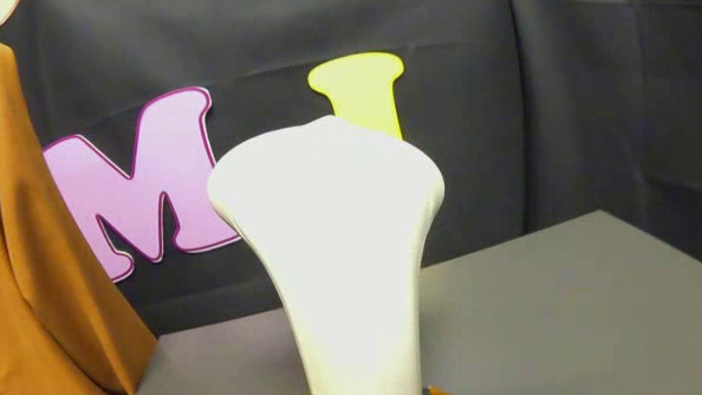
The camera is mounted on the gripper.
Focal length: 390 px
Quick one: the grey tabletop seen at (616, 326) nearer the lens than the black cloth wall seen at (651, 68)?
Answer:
yes
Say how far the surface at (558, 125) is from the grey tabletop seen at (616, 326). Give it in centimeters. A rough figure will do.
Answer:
69
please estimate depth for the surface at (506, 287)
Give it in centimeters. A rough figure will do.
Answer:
31
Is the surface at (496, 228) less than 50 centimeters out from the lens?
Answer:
no
